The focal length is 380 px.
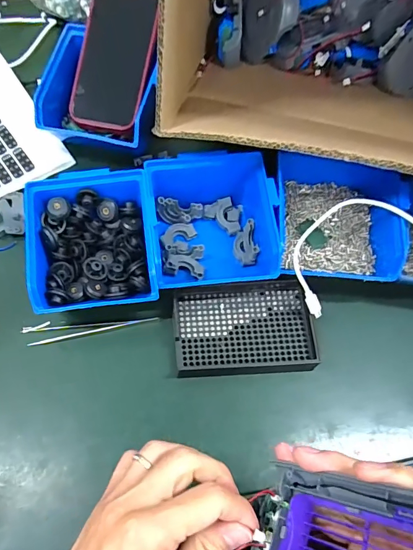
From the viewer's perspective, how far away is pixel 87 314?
1.259 feet

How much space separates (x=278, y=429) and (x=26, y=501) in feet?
0.812

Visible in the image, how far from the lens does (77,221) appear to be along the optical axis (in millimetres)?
417

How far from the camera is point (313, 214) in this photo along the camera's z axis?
443 millimetres

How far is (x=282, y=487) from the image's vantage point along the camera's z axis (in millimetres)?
232

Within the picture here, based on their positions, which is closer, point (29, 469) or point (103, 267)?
point (29, 469)

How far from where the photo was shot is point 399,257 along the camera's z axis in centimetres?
38.2

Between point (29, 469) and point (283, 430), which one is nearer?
point (29, 469)

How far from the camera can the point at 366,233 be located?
44.2cm

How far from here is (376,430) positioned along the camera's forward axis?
353 mm

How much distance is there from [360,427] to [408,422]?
0.150 ft

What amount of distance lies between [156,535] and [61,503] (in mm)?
174

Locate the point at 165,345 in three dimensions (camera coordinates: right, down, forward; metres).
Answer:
(-0.043, 0.077, 0.384)

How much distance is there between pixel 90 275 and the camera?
0.382m

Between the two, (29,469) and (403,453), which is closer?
(29,469)

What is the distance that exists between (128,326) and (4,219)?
18.5 cm

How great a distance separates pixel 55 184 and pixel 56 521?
32.3cm

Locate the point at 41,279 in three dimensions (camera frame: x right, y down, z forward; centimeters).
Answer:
(-15.8, 0.8, 35.6)

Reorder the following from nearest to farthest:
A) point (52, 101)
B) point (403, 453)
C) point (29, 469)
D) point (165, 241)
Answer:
point (29, 469)
point (403, 453)
point (165, 241)
point (52, 101)

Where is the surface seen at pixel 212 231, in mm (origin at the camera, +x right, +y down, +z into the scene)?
(4, -39, 447)

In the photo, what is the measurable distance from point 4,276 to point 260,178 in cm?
28.2

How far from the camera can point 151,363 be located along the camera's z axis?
0.374 meters

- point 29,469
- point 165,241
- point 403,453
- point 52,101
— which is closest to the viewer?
point 29,469
